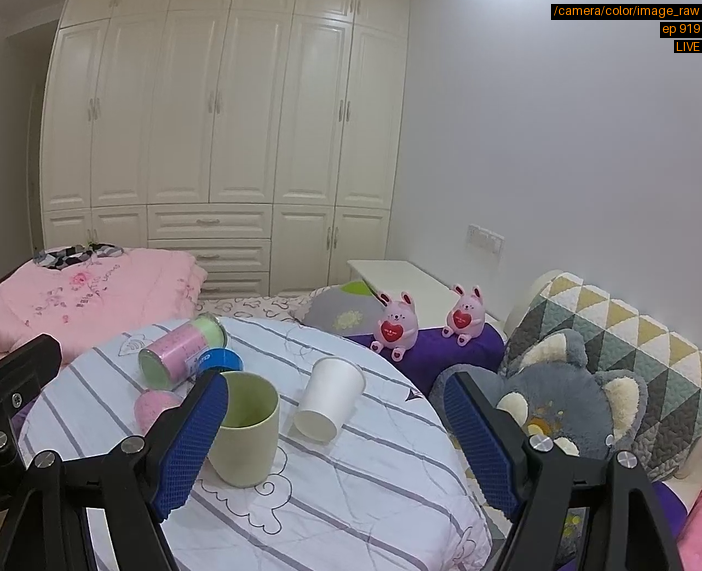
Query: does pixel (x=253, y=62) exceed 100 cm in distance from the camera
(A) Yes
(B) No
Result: A
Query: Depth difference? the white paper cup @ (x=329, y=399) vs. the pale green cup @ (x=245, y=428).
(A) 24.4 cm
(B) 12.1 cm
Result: B
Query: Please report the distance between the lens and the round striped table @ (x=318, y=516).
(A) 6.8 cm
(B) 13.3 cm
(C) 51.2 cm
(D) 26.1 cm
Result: D
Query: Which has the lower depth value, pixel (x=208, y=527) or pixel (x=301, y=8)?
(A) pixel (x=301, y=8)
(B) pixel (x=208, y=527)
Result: B
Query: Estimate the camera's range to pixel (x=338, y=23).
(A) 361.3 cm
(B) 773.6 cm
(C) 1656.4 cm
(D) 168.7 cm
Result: D
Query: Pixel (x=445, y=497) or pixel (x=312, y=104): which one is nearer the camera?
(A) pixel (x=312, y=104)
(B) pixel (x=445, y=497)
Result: B
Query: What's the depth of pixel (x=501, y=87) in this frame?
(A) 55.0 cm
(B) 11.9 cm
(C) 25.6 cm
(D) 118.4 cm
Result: D
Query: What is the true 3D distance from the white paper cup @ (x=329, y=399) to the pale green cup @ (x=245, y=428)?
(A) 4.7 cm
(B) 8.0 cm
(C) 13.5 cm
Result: C
